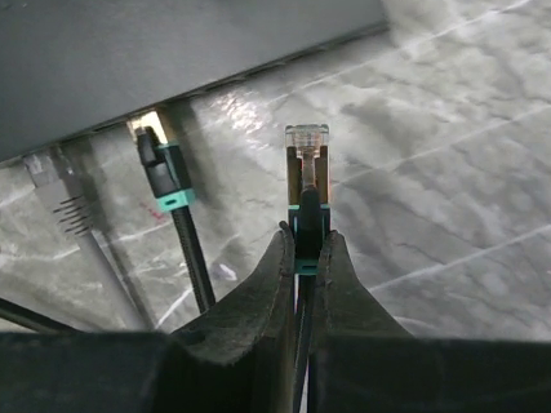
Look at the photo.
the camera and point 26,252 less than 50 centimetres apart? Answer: Yes
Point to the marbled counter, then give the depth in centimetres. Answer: 525,199, 16.3 centimetres
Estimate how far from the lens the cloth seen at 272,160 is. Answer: I can't find the cloth in this picture.
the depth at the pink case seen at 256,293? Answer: There isn't a pink case in this view.
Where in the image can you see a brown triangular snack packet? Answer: This photo doesn't show any brown triangular snack packet.
